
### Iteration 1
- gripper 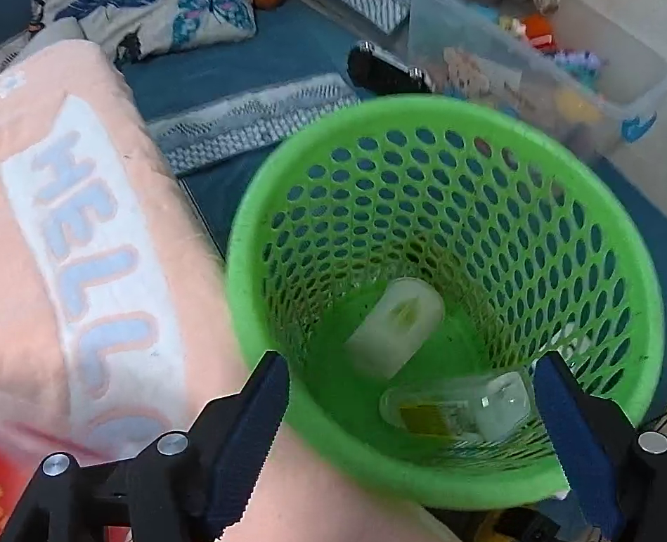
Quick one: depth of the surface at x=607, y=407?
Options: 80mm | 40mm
80mm
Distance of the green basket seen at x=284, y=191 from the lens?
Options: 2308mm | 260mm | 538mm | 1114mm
260mm
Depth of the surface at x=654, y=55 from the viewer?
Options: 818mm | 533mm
533mm

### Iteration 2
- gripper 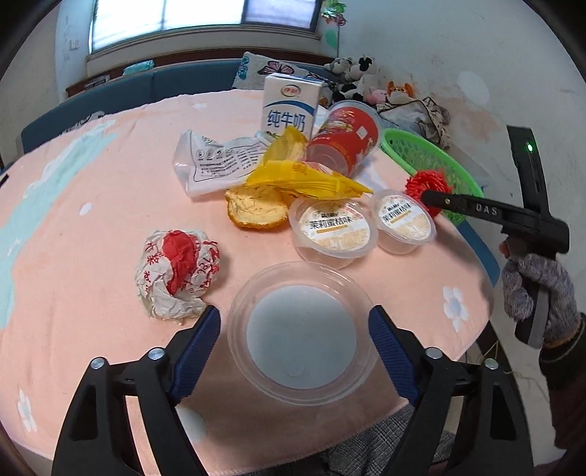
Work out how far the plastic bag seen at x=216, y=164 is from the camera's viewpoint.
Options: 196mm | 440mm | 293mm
196mm
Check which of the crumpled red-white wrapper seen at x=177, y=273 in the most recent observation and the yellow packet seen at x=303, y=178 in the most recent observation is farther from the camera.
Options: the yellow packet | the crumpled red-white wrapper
the yellow packet

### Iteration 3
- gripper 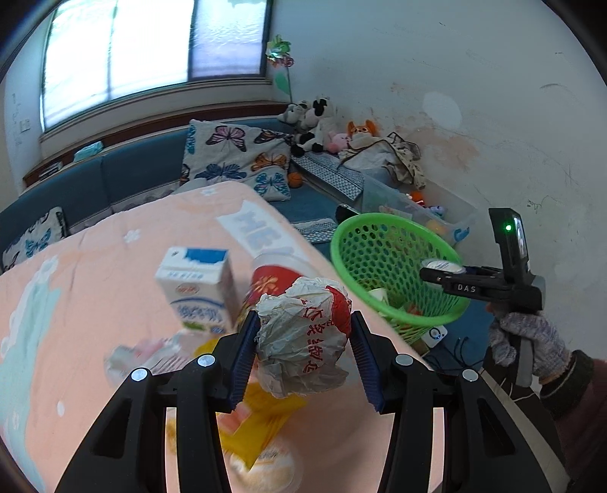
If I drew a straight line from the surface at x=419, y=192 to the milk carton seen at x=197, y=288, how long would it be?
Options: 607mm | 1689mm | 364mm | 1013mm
1013mm
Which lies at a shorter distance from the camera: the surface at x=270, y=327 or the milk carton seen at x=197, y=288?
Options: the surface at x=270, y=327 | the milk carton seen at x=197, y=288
the surface at x=270, y=327
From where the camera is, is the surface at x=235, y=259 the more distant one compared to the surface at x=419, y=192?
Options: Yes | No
No

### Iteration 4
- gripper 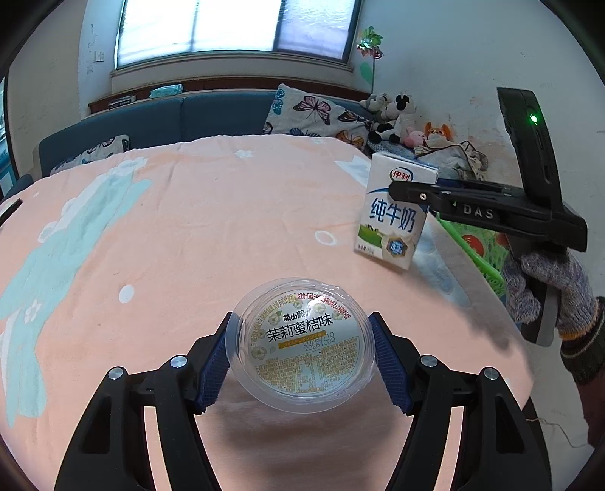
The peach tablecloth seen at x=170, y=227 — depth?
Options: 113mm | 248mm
248mm
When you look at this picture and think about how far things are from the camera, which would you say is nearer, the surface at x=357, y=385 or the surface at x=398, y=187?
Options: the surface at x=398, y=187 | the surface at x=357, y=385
the surface at x=357, y=385
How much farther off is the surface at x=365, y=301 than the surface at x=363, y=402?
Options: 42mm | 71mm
71mm
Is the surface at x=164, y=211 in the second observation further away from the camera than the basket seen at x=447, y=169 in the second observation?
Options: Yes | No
No
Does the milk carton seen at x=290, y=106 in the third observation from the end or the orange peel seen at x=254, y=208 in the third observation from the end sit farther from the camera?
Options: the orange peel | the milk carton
the milk carton

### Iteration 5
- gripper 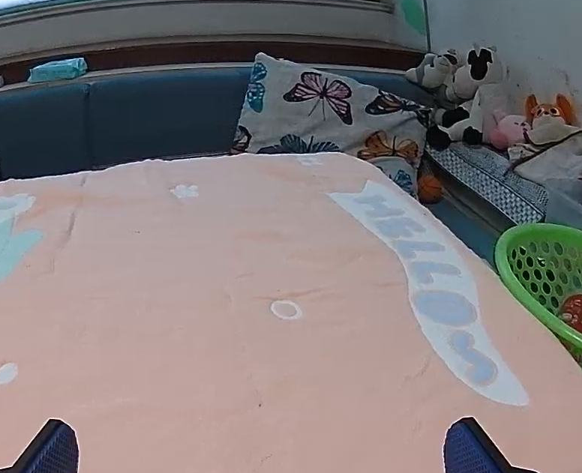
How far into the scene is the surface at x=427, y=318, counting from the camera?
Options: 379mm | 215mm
379mm
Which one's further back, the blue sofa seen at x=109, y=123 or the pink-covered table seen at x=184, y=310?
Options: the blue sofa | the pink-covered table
the blue sofa
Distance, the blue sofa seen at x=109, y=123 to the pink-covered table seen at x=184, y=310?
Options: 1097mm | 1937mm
1097mm
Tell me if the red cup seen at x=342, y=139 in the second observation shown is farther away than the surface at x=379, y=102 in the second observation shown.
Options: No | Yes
No
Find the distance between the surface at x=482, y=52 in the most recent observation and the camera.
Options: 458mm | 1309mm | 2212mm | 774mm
1309mm
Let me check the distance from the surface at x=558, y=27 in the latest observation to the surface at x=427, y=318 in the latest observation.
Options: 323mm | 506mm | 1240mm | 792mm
1240mm
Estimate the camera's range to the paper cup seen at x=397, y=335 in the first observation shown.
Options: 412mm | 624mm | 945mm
412mm
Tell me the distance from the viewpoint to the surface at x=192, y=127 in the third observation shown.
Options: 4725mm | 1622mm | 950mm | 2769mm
950mm
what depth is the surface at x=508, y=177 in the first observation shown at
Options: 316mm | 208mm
316mm
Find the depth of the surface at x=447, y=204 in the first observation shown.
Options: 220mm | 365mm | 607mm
365mm
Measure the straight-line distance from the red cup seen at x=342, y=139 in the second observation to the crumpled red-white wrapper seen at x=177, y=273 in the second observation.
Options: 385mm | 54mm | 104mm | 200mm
200mm
